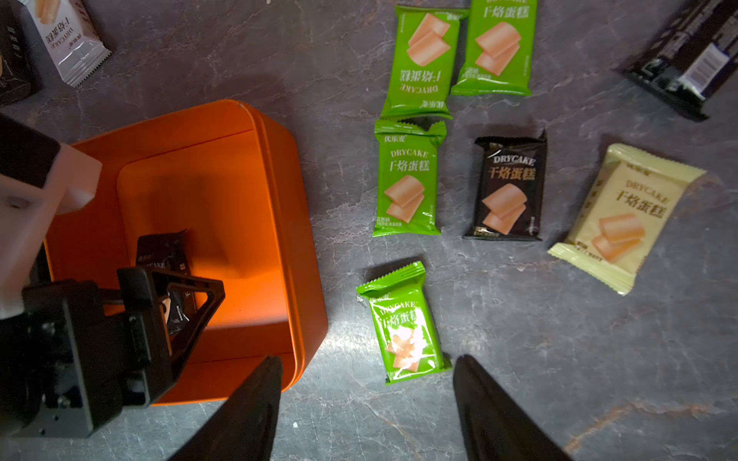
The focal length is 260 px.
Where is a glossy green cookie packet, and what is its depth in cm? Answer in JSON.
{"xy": [402, 323], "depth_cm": 19.9}
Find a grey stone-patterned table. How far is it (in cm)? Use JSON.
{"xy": [598, 360], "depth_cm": 19.3}
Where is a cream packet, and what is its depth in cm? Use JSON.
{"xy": [627, 216], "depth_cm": 17.2}
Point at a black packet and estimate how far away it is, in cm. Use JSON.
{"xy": [508, 187], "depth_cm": 18.1}
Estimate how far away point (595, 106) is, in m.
0.18
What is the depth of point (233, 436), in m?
0.07
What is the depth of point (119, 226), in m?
0.24
